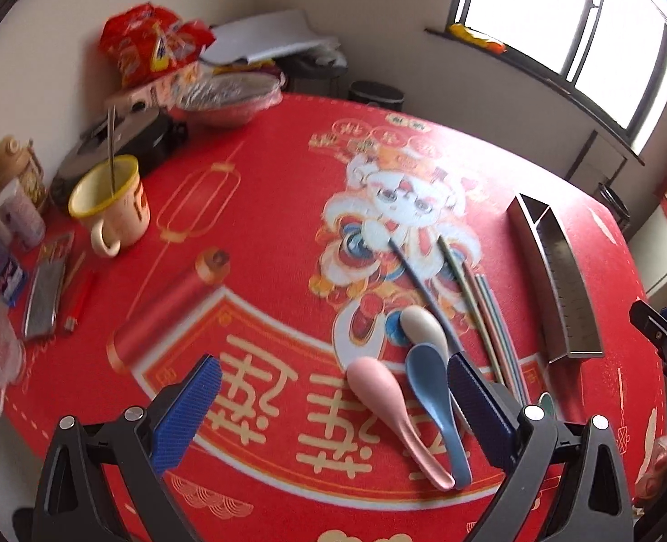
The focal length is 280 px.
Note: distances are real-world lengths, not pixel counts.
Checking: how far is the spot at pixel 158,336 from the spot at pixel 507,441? 0.279 metres
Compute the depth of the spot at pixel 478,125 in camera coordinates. 1.094 metres
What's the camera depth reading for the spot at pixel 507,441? 0.060 metres
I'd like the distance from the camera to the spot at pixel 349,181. 0.381 metres
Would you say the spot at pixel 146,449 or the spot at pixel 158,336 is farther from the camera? the spot at pixel 158,336
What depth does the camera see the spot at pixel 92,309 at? 0.227 metres
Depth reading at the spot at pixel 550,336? 0.258 metres
